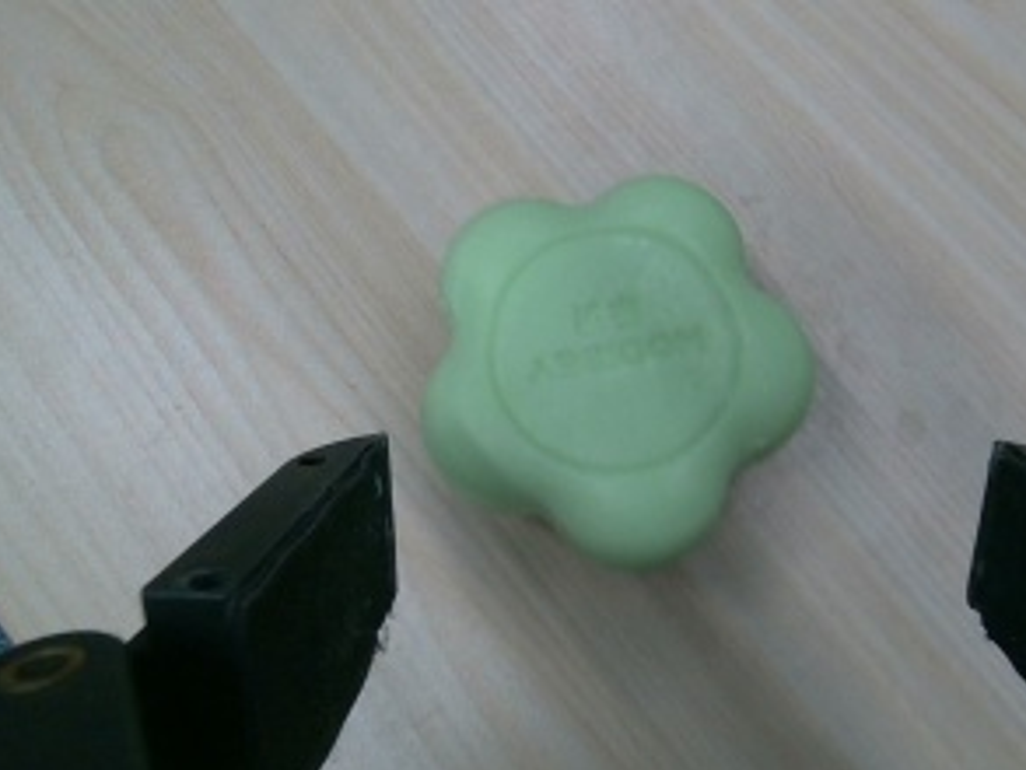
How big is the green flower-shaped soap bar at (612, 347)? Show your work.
Physical size ≈ 6.1 cm
Edge pixels: (482, 500), (726, 215)
Size in the image = √((726 - 482)² + (500 - 215)²) = 375 px
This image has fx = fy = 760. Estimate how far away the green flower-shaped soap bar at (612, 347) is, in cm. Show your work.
Distance = focal length × physical size / size in the image = 760 × 6.1 / 375 = 12.4 cm
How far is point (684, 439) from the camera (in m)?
0.116
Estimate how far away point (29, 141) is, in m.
0.156
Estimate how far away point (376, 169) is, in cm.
15.8
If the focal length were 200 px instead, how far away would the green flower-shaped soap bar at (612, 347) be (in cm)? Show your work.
Distance = focal length × physical size / size in the image = 200 × 6.1 / 375 = 3.3 cm
